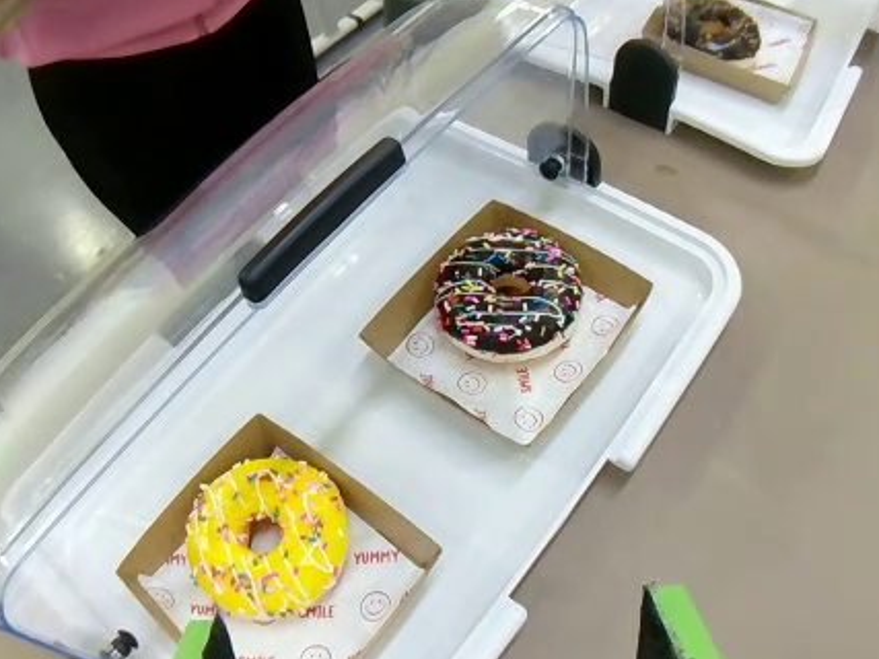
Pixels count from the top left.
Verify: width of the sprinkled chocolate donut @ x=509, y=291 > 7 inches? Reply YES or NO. NO
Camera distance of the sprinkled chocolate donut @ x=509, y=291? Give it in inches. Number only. 17.9
